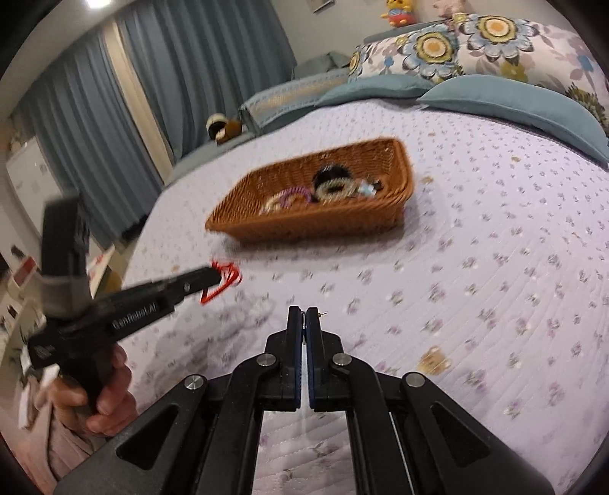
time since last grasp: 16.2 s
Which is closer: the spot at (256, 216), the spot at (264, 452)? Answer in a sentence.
In the comparison between the spot at (256, 216) and the spot at (264, 452), the closer to the camera is the spot at (264, 452).
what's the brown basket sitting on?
a bed with a flowery white cover
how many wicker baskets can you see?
there's just one wicker basket.
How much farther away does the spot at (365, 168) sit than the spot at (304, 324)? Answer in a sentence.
The spot at (365, 168) is more remote from the camera than the spot at (304, 324) by 246 mm.
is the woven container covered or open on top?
open on top
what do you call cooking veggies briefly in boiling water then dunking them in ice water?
blanching
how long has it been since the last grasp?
it's been 16.2 s since the last grasp.
